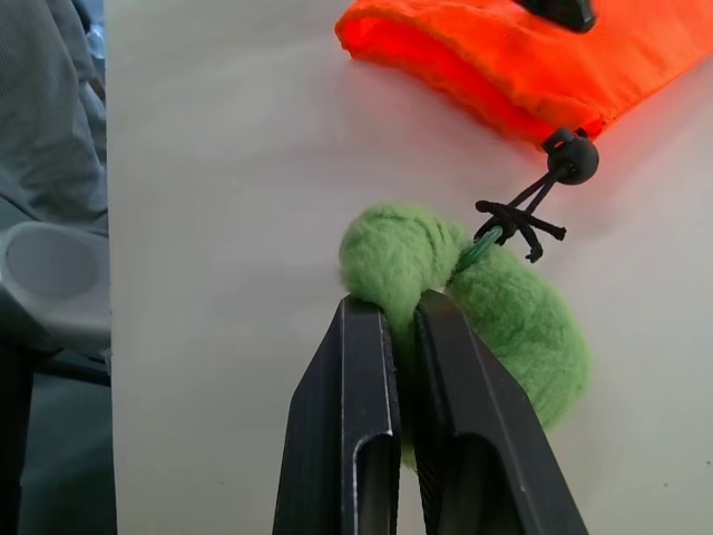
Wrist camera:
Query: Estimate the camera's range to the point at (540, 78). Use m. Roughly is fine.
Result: 0.17 m
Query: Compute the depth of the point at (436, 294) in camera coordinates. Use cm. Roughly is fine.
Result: 9 cm
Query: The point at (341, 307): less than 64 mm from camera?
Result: no
